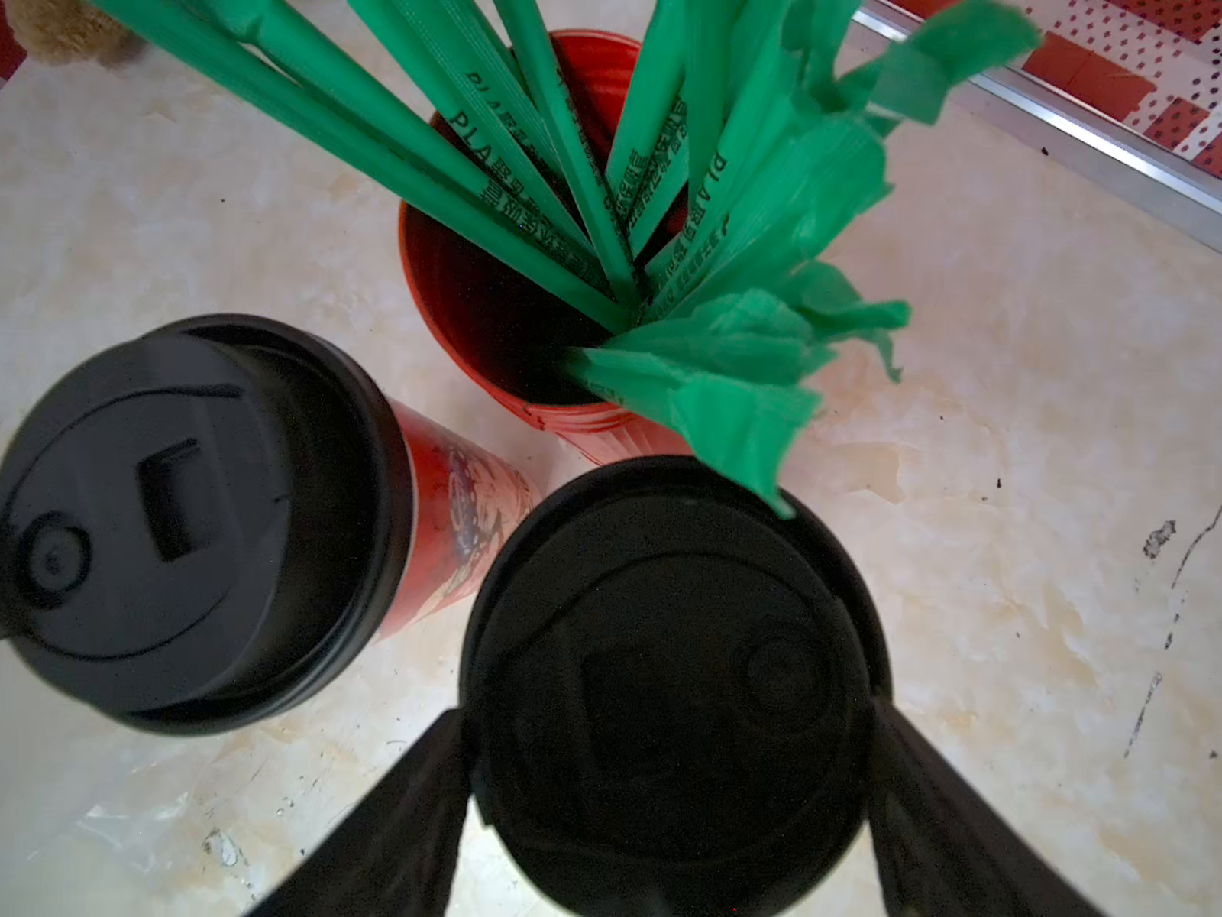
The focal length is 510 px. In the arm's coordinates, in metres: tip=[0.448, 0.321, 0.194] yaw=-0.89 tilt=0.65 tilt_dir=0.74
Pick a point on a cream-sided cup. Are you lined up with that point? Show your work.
Cream-sided cup: at (671, 674)
Spot straight below the gripper: (659, 744)
Offset right in the image ≈ 0.002 m
Offset up in the image ≈ 0.012 m
Image right, in the arm's axes = (cos(yaw), sin(yaw)) = (cos(-0.89), sin(-0.89)) = (0.629, -0.777)
Image up, in the arm's axes = (-sin(yaw), cos(yaw)) = (0.777, 0.629)
Move = offset right · image right + offset up · image up = 0.002 · (0.629, -0.777) + 0.012 · (0.777, 0.629) = (0.011, 0.006) m
Target = tip + move = (0.448, 0.321) + (0.011, 0.006) = (0.459, 0.327) m
Length of the move = √(0.011² + 0.006²) = 0.013 m
Lined up (within 0.02 m)? 0.013 < 0.02, so yes
